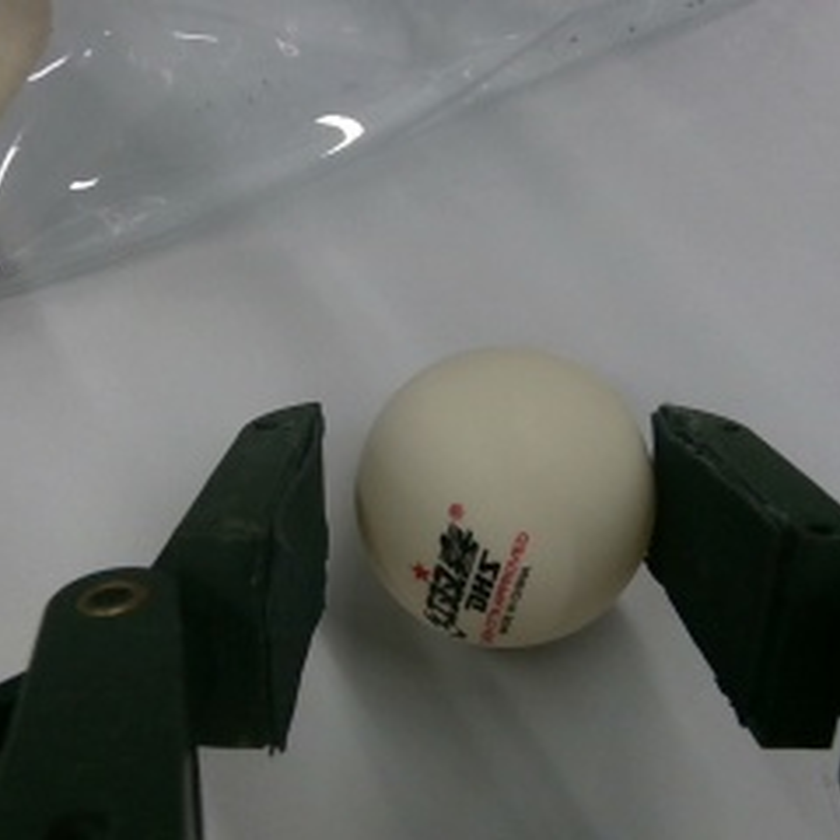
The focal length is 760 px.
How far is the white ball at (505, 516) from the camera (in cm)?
8.3
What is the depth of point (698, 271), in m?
0.146
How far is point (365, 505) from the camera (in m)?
0.084
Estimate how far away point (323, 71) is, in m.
0.163
